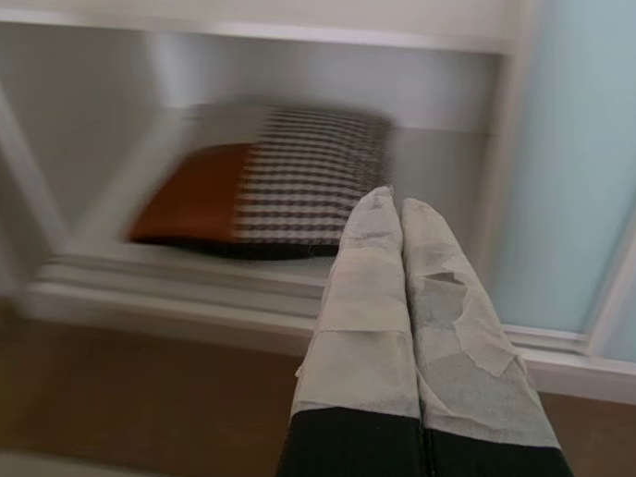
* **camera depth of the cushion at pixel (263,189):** 104 centimetres
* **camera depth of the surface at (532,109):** 66 centimetres
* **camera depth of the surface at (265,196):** 103 centimetres
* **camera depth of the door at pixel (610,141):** 67 centimetres
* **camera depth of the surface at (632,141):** 65 centimetres
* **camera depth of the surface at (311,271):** 106 centimetres
